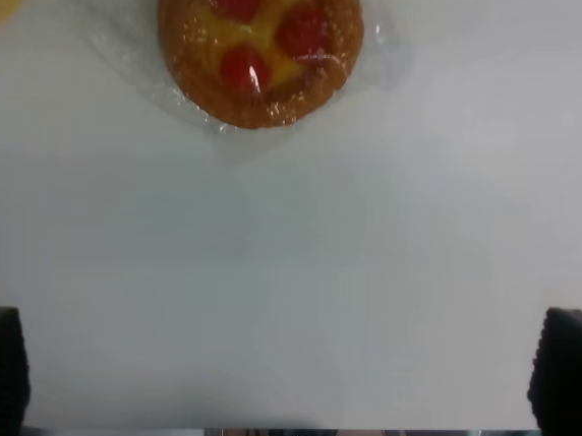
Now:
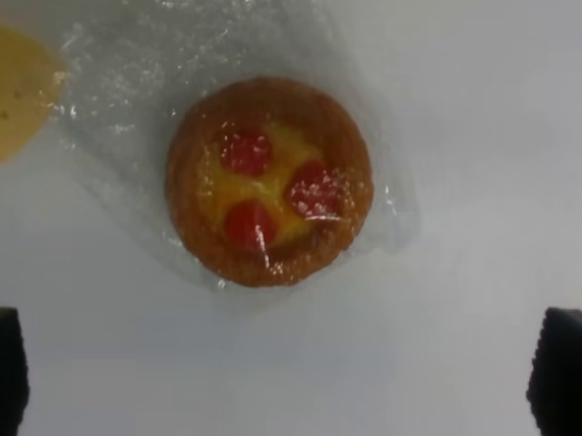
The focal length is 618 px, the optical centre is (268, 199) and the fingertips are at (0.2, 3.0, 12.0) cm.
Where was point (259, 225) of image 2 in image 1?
[253, 68]
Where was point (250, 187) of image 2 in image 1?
[242, 31]
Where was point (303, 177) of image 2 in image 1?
[293, 18]
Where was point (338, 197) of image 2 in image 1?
[328, 37]
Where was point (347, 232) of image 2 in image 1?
[339, 71]
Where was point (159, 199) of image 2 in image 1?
[153, 50]
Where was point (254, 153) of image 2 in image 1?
out of view
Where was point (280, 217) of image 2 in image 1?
[273, 59]
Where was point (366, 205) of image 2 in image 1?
[357, 44]
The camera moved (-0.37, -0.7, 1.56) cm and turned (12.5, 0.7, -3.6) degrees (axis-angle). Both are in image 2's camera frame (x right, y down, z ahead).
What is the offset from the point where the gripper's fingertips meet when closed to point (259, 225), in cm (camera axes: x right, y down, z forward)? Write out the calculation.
Match in image 1: (253, 68)
Lens distortion: small
Corrected for the turn = (253, 68) rotated by (-12.5, -0.7, 3.6) degrees = (250, 204)
Shift in y = 204 - 225 = -21 px
Pixels from centre = 204 - 199 = 5 px
Depth = (focal length × move down - pixels from centre × move ahead) / shift = (618 × (-0.7) - 5 × 1.56) / (-21) = (-432.6 - 7.8) / (-21) = -440.4 / (-21) = 21.0 cm
Right of the camera = (x - centre x) × depth / focal length = (259 - 268) × 21.0 / 618 = -0.3 cm
Down from the camera = (y - centre y) × depth / focal length = (225 - 199) × 21.0 / 618 = 0.9 cm
Offset = (right, down, depth) - fingertips = (-0.3, 0.9, 21.0) - (0.2, 3.0, 12.0) = (-0.5, -2.1, 9.0) cm
Between the fingers? no
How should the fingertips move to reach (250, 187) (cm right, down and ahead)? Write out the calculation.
Match in image 1: (242, 31)
Lens distortion: small
Corrected for the turn = (242, 31) rotated by (-12.5, -0.7, 3.6) degrees = (242, 168)
Shift in y = 168 - 187 = -19 px
Pixels from centre = 168 - 199 = -31 px
Depth = (focal length × move down - pixels from centre × move ahead) / shift = (618 × (-0.7) - (-31) × 1.56) / (-19) = (-432.6 - (-48.36)) / (-19) = -384.24 / (-19) = 20.2 cm
Right of the camera = (x - centre x) × depth / focal length = (250 - 268) × 20.2 / 618 = -0.6 cm
Down from the camera = (y - centre y) × depth / focal length = (187 - 199) × 20.2 / 618 = -0.4 cm
Offset = (right, down, depth) - fingertips = (-0.6, -0.4, 20.2) - (0.2, 3.0, 12.0) = (-0.8, -3.4, 8.2) cm
Between the fingers? no
